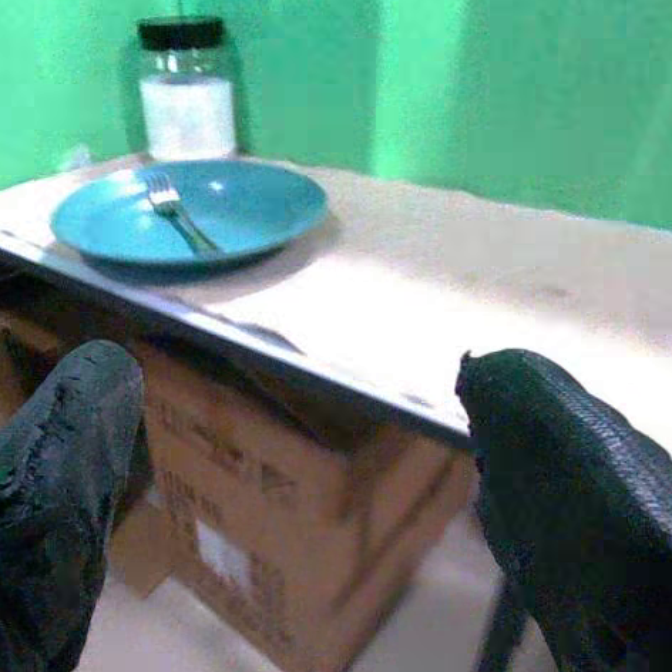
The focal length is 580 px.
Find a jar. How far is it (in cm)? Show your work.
Location: (184, 77)
Opposite edges: (140, 90), (232, 86)
Size in the image = sqrt((232 - 140)^2 + (90 - 86)^2) = 92 px
Real size: about 10.1 cm
Distance from the camera = focal length * real size / size in the image = 580 * 10.1 / 92 = 63.7 cm
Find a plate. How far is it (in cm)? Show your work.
Location: (254, 207)
Opposite edges: (51, 221), (325, 205)
Size in the image = sqrt((325 - 51)^2 + (221 - 205)^2) = 274 px
Real size: about 21.6 cm
Distance from the camera = focal length * real size / size in the image = 580 * 21.6 / 274 = 45.7 cm
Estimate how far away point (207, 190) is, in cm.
54.0
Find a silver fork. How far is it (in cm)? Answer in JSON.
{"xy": [163, 192], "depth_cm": 53.2}
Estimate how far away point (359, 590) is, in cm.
71.0
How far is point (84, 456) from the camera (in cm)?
7.3
